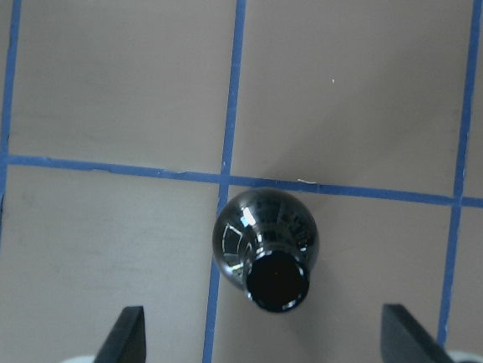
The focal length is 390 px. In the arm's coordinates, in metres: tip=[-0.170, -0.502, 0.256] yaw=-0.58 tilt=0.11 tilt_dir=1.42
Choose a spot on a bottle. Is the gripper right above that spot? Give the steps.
Bottle: pixel (267, 258)
Going straight down, the gripper lands at: (256, 263)
Error right in the image ≈ 0.007 m
Error up in the image ≈ 0.004 m
Image right, in the arm's axes = (cos(yaw), sin(yaw)) = (cos(-0.58), sin(-0.58)) = (0.836, -0.548)
Image up, in the arm's axes = (-sin(yaw), cos(yaw)) = (0.548, 0.836)
Move = error right × image right + error up × image up = 0.007 × (0.836, -0.548) + 0.004 × (0.548, 0.836) = (0.008, 0.000) m
New position = tip + move = (-0.170, -0.502) + (0.008, 0.000) = (-0.162, -0.502) m
Distance to move = √(0.008² + 0.000²) = 0.008 m
Lined up (within 0.02 m)? 0.008 < 0.02, so yes
